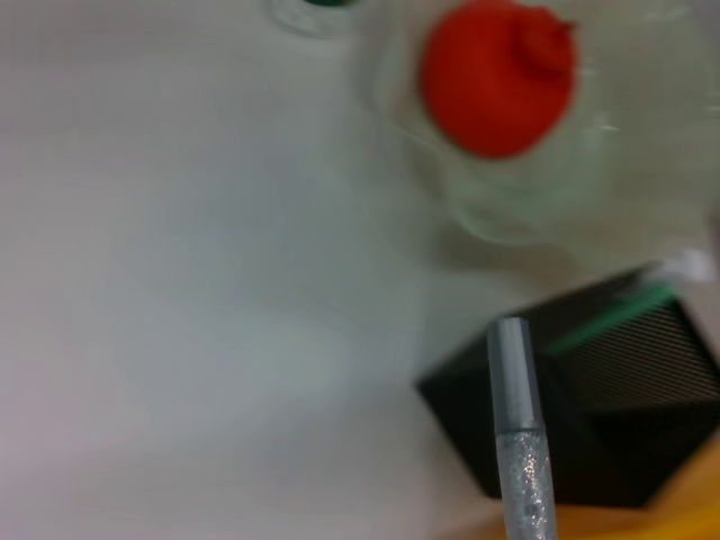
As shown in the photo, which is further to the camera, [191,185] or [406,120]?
[406,120]

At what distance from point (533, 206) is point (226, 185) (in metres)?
0.18

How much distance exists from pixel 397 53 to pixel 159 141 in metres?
0.13

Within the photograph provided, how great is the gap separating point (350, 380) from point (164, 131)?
15.1 centimetres

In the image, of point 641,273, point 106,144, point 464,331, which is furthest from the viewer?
point 464,331

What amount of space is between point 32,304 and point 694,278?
26.8cm

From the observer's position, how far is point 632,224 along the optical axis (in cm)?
38.7

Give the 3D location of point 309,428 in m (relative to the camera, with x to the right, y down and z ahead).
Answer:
(-0.027, 0.074, 0.321)

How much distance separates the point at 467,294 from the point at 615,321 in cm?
10.1

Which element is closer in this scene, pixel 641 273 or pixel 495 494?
pixel 641 273

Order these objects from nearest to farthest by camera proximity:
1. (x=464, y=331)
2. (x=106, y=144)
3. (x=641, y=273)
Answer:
(x=641, y=273) → (x=106, y=144) → (x=464, y=331)

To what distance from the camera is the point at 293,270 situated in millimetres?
337

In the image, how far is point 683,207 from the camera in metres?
0.38

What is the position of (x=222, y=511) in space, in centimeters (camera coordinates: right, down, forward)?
(-6.3, 10.4, 29.8)

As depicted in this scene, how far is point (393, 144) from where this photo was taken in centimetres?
37.6

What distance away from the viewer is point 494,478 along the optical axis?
328 millimetres

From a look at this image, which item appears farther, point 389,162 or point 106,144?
point 389,162

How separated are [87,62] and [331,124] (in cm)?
12.2

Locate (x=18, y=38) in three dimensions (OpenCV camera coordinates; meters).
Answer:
(-0.162, -0.108, 0.319)

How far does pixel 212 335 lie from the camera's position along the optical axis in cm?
31.5

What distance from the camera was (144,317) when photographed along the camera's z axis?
0.31 meters

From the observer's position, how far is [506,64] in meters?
0.35

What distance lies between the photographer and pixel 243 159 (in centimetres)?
34.3
